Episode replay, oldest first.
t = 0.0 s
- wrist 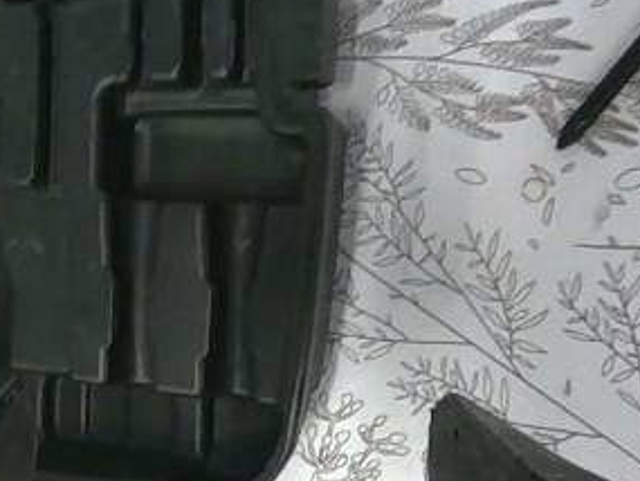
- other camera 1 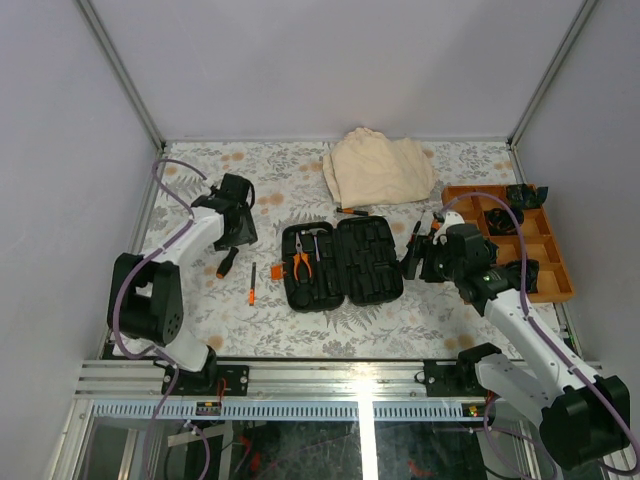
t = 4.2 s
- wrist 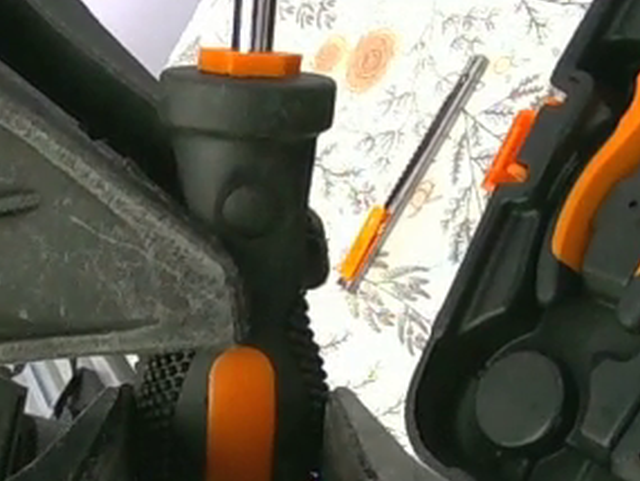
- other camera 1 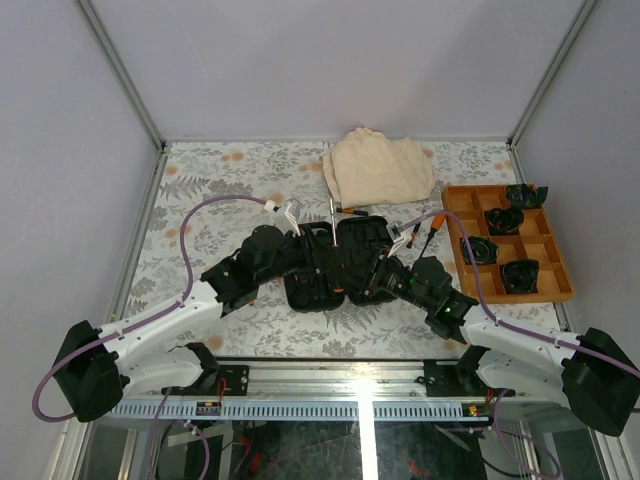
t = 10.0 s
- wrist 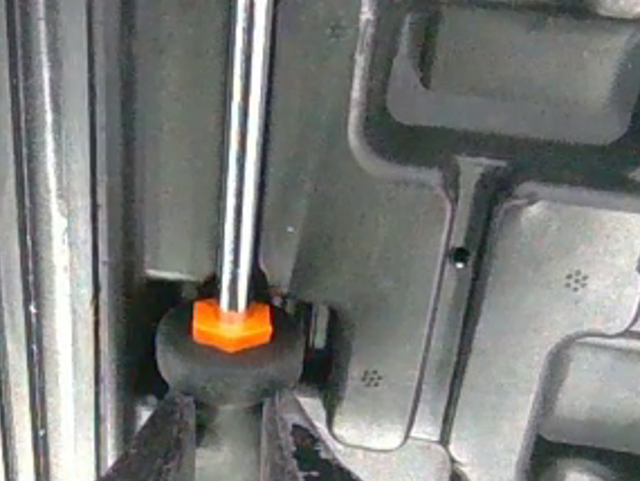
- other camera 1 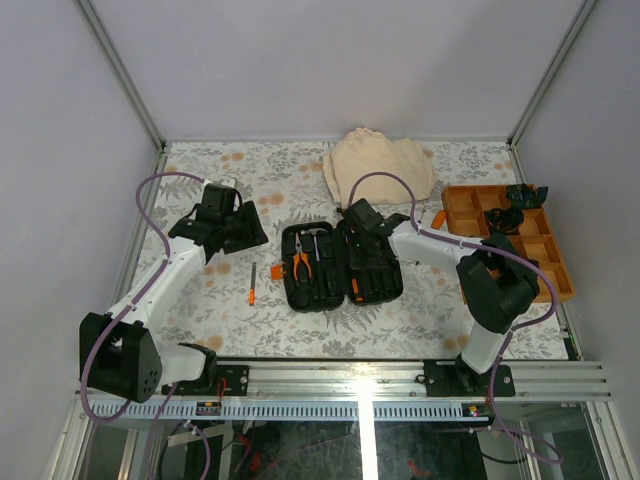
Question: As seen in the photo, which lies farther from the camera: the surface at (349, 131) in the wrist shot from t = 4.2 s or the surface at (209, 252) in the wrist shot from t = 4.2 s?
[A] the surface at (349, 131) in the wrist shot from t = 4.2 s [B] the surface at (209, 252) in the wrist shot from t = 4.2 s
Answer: [A] the surface at (349, 131) in the wrist shot from t = 4.2 s

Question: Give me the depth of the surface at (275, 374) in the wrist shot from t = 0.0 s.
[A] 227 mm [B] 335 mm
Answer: [A] 227 mm

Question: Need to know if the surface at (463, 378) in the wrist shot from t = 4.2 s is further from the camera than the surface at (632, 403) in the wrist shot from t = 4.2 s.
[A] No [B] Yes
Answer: [B] Yes

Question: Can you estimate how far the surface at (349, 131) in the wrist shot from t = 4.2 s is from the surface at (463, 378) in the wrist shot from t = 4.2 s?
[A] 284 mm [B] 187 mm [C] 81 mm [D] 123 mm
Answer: [B] 187 mm

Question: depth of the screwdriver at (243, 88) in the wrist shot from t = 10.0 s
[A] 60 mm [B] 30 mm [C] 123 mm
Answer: [C] 123 mm

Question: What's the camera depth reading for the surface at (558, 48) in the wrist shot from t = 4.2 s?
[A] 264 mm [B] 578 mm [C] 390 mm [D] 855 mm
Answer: [C] 390 mm

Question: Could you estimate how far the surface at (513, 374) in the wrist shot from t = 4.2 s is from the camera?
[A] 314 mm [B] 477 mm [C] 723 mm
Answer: [A] 314 mm

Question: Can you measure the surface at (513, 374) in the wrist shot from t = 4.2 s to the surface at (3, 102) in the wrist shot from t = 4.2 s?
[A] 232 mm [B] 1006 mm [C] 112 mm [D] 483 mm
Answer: [A] 232 mm

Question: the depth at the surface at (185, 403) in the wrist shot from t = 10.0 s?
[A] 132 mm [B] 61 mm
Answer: [A] 132 mm

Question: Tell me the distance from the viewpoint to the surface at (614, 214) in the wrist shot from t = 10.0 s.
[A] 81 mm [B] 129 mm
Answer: [B] 129 mm

